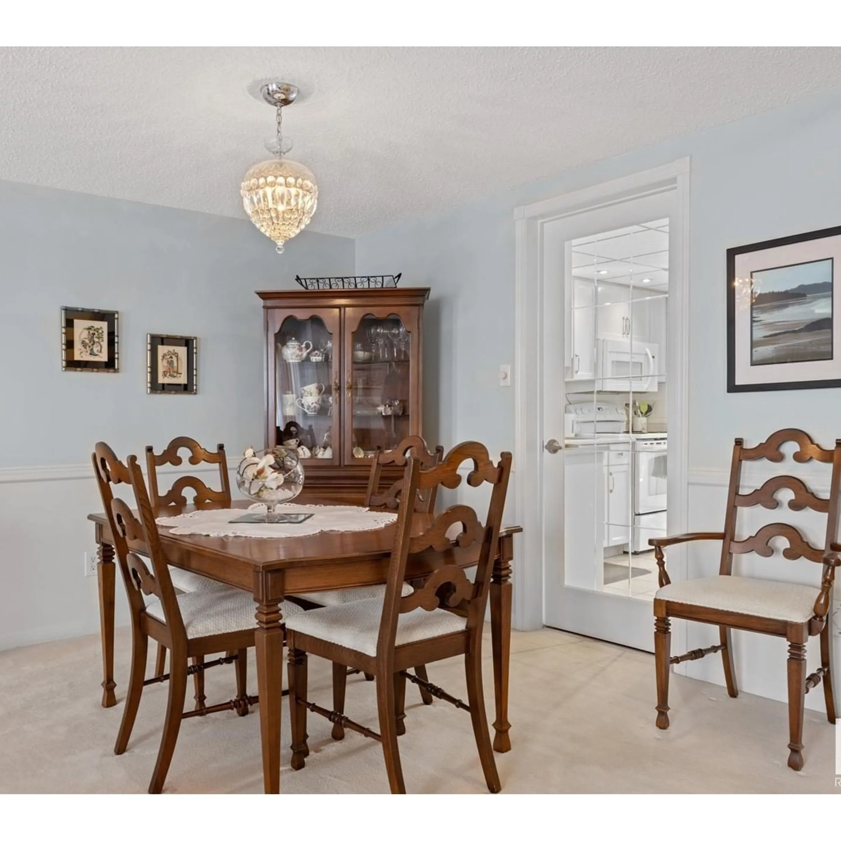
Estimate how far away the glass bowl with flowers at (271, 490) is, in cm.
258.8
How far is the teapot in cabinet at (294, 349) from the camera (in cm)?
431.2
